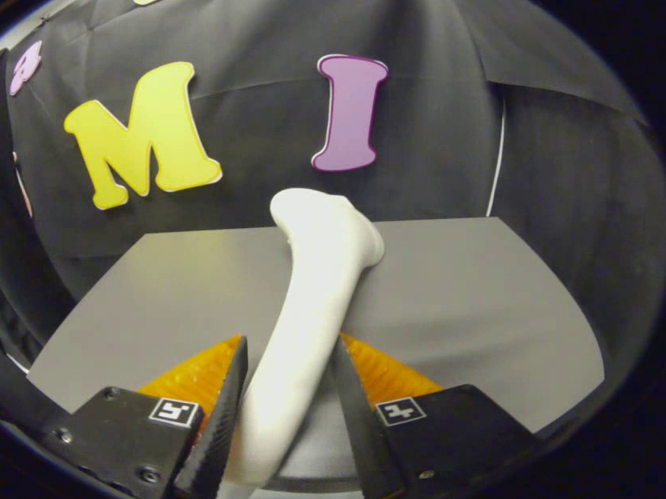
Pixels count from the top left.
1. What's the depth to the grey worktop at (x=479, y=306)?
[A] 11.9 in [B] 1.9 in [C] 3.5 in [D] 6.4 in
D
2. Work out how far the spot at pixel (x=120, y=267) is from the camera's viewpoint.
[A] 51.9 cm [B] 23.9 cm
B
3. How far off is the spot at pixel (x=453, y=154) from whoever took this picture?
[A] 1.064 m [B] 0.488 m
B
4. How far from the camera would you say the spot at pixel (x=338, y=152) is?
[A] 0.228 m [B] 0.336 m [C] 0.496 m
C
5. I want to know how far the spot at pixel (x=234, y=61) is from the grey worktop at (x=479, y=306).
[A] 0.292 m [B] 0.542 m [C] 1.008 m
B
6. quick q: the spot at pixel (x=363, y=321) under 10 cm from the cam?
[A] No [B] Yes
A
